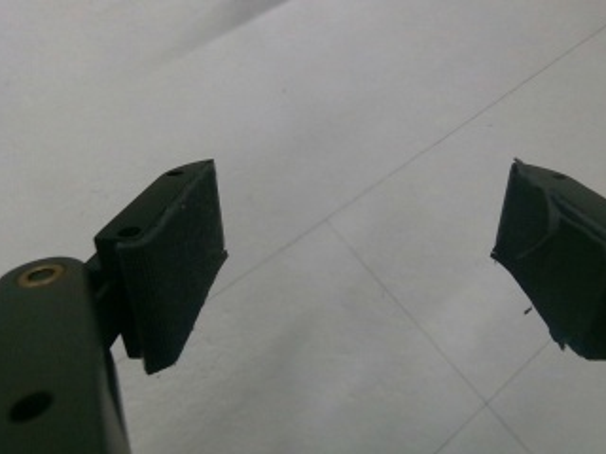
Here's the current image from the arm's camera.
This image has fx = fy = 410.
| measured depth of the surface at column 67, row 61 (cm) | 23 |
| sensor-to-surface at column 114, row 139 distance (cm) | 20 |
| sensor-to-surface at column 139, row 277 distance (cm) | 8 |
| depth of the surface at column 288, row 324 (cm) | 16 |
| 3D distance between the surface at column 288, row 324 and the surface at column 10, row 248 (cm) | 12 |
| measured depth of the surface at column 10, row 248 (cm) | 18 |
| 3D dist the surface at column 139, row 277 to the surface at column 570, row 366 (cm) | 15 |
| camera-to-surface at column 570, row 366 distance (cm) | 14 |
